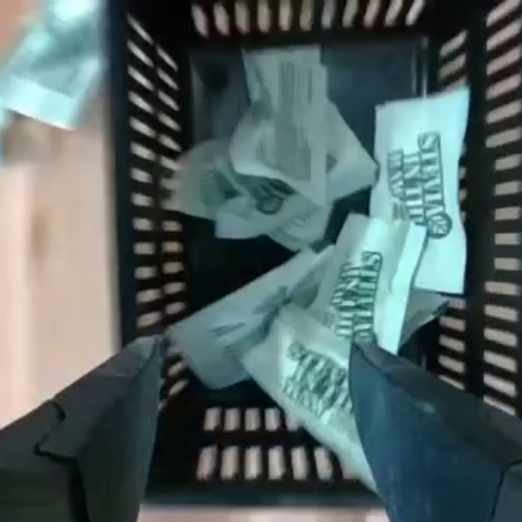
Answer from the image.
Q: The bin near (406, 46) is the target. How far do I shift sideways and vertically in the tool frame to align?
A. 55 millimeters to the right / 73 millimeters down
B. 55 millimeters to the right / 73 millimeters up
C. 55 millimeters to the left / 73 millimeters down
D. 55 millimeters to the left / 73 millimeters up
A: B
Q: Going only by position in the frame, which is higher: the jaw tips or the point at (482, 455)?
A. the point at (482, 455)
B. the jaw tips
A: B
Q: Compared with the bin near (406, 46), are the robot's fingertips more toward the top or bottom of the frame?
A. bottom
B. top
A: A
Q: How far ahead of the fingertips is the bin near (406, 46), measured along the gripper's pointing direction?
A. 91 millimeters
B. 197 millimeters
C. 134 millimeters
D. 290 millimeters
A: A
